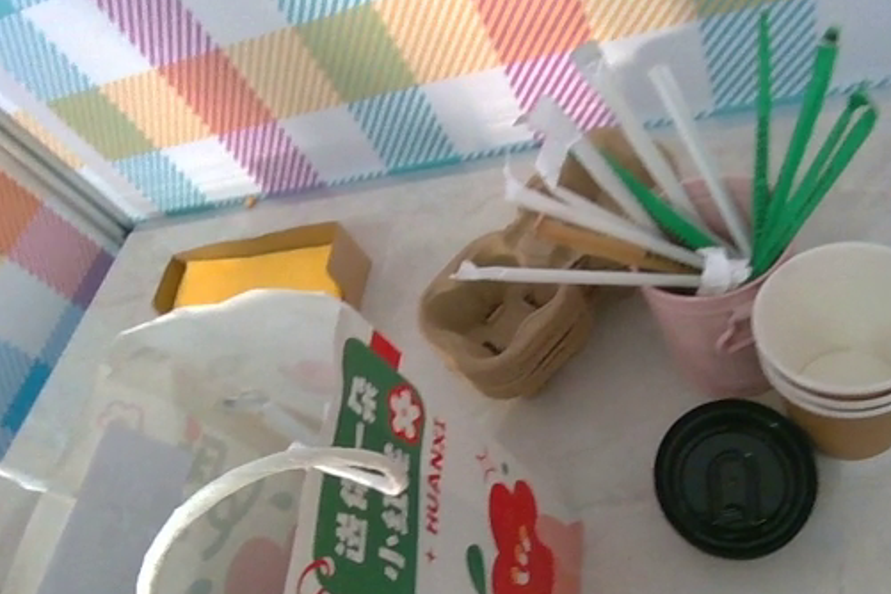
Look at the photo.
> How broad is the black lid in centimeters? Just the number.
8.9
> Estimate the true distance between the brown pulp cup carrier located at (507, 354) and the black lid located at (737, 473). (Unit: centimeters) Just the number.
15.9
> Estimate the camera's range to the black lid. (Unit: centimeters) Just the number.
41.2
